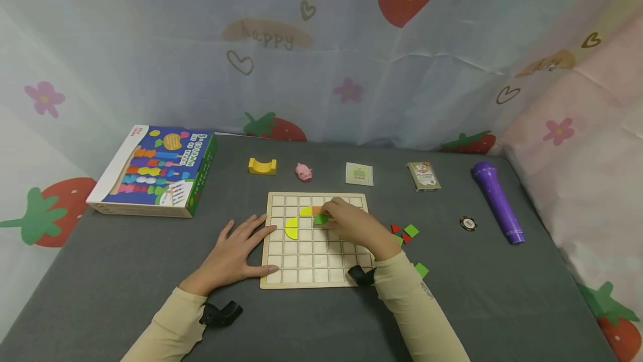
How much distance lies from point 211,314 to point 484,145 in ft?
2.615

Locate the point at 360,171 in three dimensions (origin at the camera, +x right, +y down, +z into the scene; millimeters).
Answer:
(90, -26, 652)

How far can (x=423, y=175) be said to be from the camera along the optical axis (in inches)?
25.46

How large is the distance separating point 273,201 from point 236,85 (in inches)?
11.38

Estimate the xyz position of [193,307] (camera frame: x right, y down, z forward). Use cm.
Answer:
(-19.2, 20.6, 37.8)

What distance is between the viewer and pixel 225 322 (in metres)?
0.405

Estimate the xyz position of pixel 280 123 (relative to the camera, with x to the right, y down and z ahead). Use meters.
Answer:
(-0.112, -0.163, 0.651)

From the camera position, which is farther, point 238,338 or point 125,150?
point 125,150

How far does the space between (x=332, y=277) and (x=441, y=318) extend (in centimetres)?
19.2

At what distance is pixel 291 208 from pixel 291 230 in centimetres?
5.7

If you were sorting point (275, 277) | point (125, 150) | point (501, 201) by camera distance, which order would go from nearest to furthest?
1. point (275, 277)
2. point (125, 150)
3. point (501, 201)

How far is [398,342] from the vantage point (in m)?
0.441

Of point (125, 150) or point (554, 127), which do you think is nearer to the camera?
point (125, 150)

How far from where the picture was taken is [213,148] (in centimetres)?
61.6

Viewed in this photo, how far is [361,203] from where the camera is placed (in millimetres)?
592

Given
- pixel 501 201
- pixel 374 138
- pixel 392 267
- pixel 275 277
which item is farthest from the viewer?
pixel 374 138

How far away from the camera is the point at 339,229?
45.7 centimetres

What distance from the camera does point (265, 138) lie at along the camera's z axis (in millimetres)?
697

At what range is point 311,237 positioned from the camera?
0.529 meters

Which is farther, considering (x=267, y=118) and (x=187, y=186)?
(x=267, y=118)

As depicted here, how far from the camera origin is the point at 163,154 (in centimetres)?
54.4

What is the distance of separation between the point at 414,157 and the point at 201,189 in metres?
0.560

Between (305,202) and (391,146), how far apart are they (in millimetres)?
336
